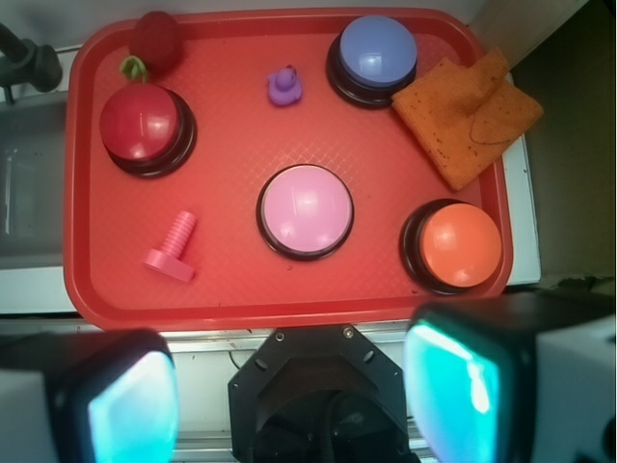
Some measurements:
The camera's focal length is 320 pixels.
The camera sees the pink button at pixel (x=304, y=210) at a depth of 26 cm.
The width across the pink button at pixel (x=304, y=210) works out to 8 cm.
The depth of the pink bolt at pixel (x=174, y=246) is 27 cm.
